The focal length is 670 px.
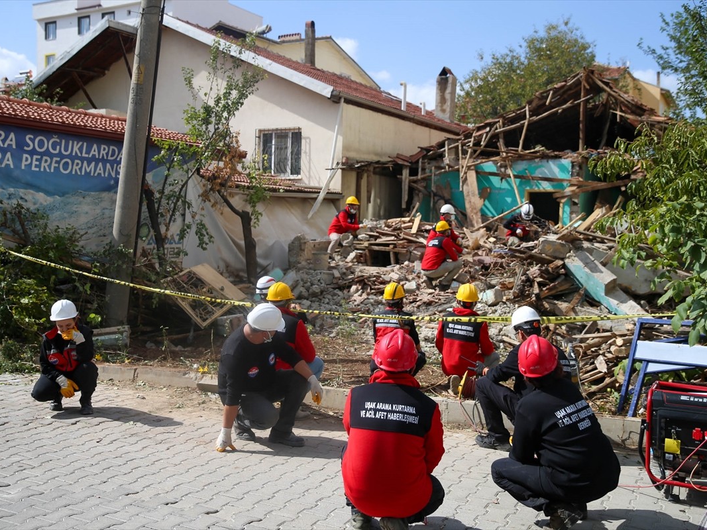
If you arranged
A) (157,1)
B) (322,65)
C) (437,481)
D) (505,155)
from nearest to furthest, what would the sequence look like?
1. (437,481)
2. (157,1)
3. (505,155)
4. (322,65)

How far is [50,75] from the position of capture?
20.8 metres

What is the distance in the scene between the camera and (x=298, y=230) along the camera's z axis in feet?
61.1

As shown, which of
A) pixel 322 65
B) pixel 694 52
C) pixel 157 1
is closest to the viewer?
pixel 157 1

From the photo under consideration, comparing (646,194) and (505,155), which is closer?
(646,194)

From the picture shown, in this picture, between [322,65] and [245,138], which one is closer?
[245,138]

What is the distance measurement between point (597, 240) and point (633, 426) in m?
6.05

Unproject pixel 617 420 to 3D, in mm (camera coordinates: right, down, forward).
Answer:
(2607, 1537, 6669)

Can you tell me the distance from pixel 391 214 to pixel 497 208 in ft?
12.4

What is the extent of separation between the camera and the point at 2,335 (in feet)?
31.6

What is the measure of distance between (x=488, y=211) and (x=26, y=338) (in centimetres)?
1355

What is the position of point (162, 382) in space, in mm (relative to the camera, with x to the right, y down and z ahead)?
(-2457, 1514, 8586)

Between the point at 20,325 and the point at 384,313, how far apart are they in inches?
213

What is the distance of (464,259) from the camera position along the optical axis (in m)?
13.6

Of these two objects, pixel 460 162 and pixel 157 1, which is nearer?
pixel 157 1

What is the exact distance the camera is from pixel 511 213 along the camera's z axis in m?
18.6

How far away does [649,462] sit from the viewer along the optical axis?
16.8 ft

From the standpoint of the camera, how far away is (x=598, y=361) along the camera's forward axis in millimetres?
8245

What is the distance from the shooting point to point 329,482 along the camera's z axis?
220 inches

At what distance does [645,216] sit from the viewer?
22.7ft

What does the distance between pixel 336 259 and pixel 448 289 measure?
3.98 metres

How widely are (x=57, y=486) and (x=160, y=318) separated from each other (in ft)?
19.9

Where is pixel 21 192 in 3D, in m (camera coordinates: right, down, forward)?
(-5.85, -1.28, 11.72)
